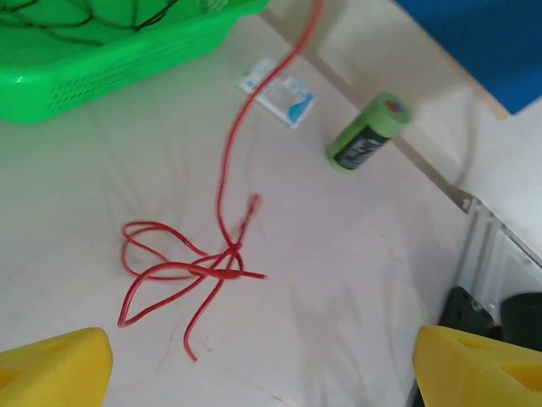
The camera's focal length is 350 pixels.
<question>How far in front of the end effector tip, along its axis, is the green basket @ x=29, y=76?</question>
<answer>approx. 19 centimeters</answer>
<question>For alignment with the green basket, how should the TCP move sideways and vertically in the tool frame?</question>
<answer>16 centimeters to the left; 5 centimeters up</answer>
